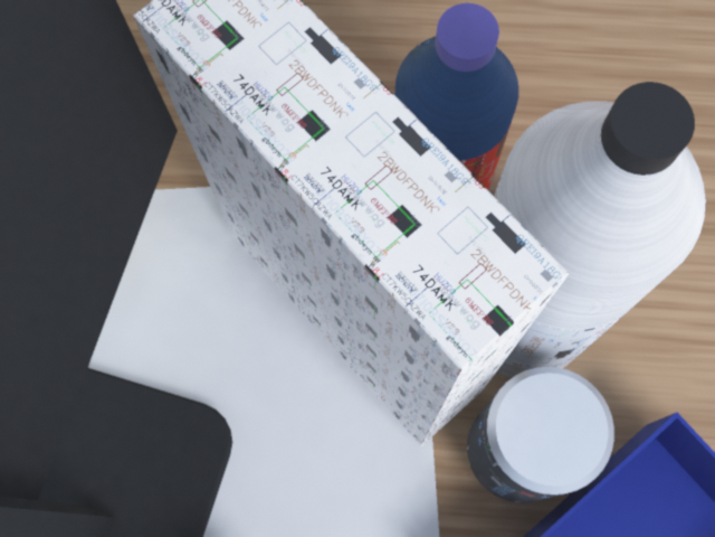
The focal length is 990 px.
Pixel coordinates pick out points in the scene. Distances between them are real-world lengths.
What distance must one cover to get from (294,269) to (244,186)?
0.248 feet

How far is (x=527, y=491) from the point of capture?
1.705ft

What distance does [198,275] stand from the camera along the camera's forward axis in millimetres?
662

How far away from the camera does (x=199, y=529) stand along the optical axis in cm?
60.9

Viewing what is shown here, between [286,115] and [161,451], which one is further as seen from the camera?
[161,451]

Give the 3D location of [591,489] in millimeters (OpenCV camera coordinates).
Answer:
(132, 125, 560)

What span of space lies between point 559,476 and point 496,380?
14.0 cm

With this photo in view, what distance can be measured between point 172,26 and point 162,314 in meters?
0.303

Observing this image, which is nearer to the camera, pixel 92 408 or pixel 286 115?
pixel 286 115

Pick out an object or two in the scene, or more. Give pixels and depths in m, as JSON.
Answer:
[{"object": "box", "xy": [351, 203], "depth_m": 0.365}, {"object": "bottle", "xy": [602, 210], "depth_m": 0.386}, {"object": "can", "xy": [541, 436], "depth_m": 0.511}]

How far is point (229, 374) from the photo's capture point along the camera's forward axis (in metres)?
0.644

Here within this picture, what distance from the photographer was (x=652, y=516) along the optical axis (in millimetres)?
615

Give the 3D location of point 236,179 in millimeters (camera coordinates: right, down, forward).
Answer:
(-58, -42, 470)

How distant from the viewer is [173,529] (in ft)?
1.999

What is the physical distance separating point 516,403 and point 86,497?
0.280 meters

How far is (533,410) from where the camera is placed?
515mm

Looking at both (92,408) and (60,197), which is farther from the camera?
(92,408)

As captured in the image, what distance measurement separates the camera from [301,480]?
62.6 centimetres
